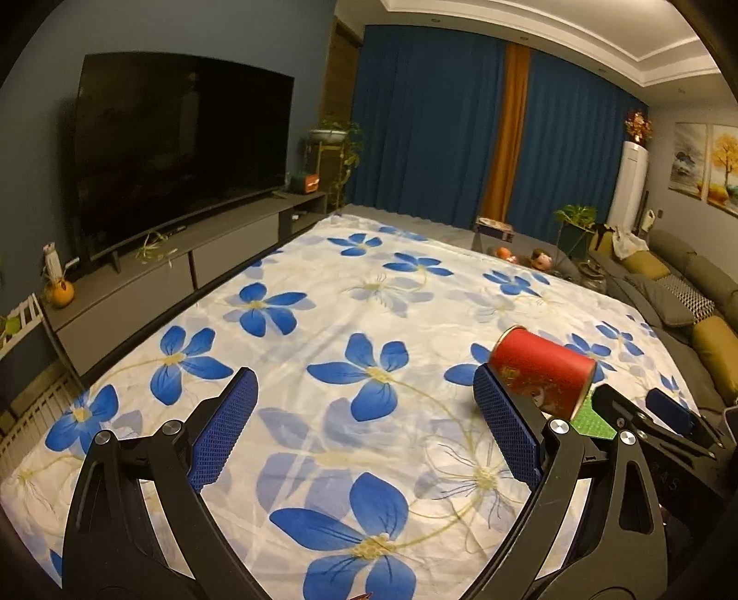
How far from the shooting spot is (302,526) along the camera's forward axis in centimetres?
12.1

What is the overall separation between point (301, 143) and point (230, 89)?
1121 millimetres

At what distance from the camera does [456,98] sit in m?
2.46

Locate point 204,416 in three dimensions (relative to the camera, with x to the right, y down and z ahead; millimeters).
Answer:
(-51, 38, 72)

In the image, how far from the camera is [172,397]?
0.598 feet

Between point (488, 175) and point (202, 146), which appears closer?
point (202, 146)

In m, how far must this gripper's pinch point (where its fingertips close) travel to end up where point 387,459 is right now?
0.09

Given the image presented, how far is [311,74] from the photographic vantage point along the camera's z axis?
1.90m

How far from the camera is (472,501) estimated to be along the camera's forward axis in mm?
142

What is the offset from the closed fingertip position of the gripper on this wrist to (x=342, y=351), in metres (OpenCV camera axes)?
(-0.022, 0.019, 0.132)

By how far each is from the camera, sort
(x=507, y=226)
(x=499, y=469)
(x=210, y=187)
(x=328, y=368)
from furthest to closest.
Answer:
(x=507, y=226) → (x=210, y=187) → (x=328, y=368) → (x=499, y=469)

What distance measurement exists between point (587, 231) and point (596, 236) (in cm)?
153.6

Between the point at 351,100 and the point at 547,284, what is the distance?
332.4 centimetres

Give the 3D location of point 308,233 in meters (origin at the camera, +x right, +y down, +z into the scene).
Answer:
(-0.108, -0.114, 0.516)

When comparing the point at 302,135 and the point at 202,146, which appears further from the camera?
the point at 302,135

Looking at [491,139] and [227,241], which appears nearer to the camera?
[227,241]

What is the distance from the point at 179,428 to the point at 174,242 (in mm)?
1295

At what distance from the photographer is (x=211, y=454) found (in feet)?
0.21

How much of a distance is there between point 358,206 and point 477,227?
2042 millimetres

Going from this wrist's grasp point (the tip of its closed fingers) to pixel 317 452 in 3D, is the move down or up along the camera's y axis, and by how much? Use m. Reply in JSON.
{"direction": "down", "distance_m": 0.074}

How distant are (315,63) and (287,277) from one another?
257.4 cm

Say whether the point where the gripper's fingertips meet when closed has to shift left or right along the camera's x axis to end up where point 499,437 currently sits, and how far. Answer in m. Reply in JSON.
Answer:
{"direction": "right", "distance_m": 0.047}

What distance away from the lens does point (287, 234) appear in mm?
1725

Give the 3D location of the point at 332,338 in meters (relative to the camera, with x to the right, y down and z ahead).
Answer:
(-0.033, 0.044, 0.278)

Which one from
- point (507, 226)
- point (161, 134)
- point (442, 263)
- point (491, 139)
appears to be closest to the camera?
point (442, 263)

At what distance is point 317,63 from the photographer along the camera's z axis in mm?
1901

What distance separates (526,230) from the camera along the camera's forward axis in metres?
2.86
